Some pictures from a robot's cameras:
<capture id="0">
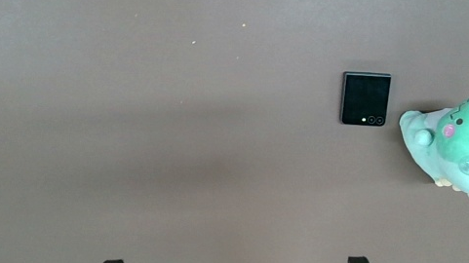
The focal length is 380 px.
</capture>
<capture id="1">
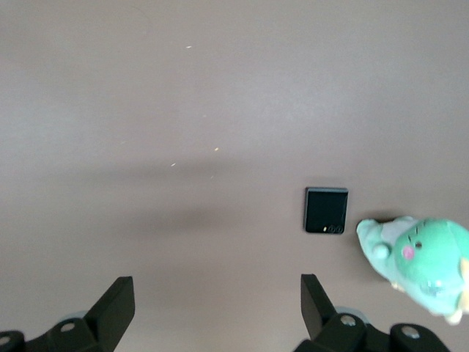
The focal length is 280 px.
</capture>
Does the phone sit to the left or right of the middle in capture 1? right
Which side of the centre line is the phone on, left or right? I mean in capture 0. right
